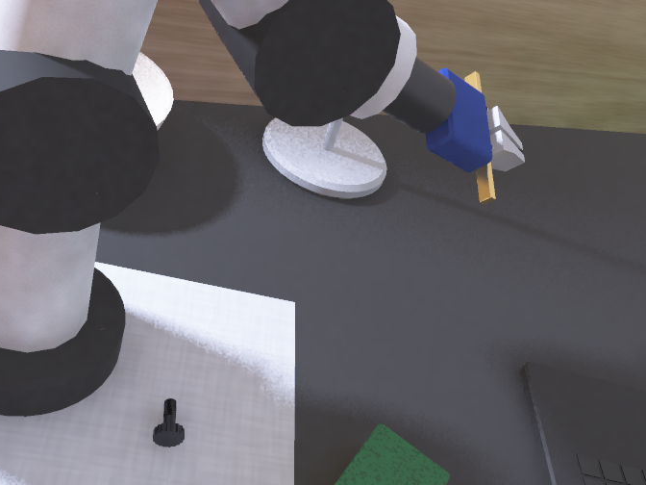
- Distance from the bolt seen at (168,427) to the spot at pixel (33,202), in cm?
- About 17.2 cm
- What's the straight distance from the spot at pixel (62,349) over to the spot at pixel (524,448), in cm?
- About 34.3 cm
- what depth is the spot at pixel (33,202) at
I need it in cm.
- About 31.3 cm
- Tell me how far into the scene the bolt seen at (168,427) sits, measured from the camera. I need it in cm.
- About 41.6 cm
- the depth at the spot at pixel (62,349), in cm?
- About 41.4 cm
- closest to cam between the spot at pixel (65,375) and the spot at pixel (226,302)?
- The spot at pixel (65,375)
- I'd like to know the distance between the spot at pixel (434,100) and the spot at pixel (65,375). I need it in cm.
- About 28.9 cm
- Checking: how far is the spot at pixel (18,316) from my camera right now, in cm?
- About 38.5 cm
